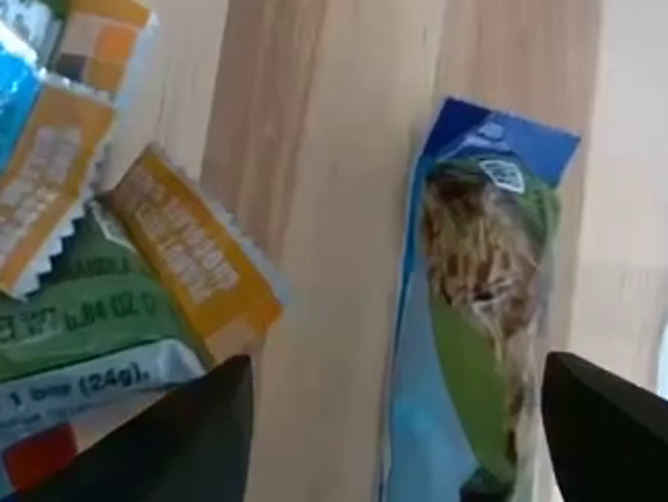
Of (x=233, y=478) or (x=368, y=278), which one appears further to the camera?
(x=368, y=278)

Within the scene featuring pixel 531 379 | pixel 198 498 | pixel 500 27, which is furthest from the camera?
pixel 500 27

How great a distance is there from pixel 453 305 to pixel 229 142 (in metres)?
0.048

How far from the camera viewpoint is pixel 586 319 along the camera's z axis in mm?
152

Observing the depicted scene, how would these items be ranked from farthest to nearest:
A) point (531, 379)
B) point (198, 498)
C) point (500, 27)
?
point (500, 27)
point (531, 379)
point (198, 498)

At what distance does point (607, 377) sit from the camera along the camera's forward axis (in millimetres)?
93

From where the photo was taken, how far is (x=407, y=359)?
12.1 centimetres

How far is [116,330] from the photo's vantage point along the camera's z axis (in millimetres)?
78

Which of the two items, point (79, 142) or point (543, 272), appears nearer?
point (79, 142)

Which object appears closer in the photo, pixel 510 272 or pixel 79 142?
pixel 79 142

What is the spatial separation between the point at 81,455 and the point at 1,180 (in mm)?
36

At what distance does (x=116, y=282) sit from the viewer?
0.269ft

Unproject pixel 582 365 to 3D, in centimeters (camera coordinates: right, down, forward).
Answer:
(3.7, 1.7, 9.9)

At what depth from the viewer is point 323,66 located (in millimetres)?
126

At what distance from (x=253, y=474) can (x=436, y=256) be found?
5.0cm

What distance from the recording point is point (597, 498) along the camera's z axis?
0.086 m

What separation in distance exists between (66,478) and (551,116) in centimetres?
12.6

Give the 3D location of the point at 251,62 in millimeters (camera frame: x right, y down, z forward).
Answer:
(-15, -33, 120)

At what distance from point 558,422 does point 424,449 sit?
0.087ft

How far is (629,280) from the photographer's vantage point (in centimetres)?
16.0

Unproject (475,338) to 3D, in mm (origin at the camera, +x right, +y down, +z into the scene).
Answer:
(24, 15, 114)

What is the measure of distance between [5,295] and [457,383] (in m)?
0.072

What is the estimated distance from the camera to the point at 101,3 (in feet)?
0.285
